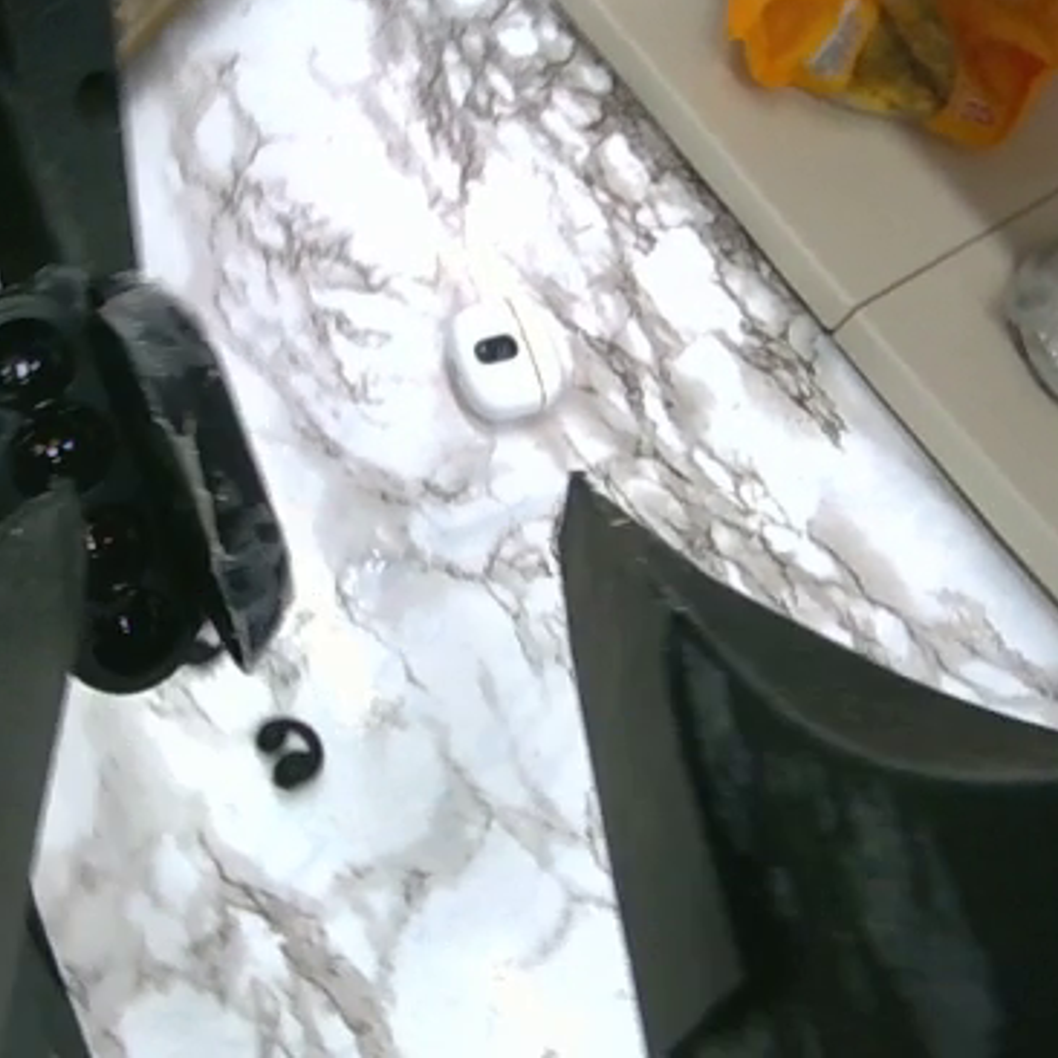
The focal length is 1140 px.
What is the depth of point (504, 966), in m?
0.401
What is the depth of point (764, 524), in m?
0.483
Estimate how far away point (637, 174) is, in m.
0.557
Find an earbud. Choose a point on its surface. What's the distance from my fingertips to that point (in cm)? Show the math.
Where the fingertips would meet: pixel (319, 520), depth ≈ 14.9 cm
Earbud: pixel (296, 767), depth ≈ 41.7 cm
Ahead = object depth - fingertip depth = 41.7 - 14.9 = 26.8 cm
Right of the fingertips ≈ -2.0 cm
Down from the fingertips ≈ 12.7 cm
Total distance = √(ahead² + right² + down²) = √(26.8² + (-2.0)² + 12.7²) = 29.7 cm
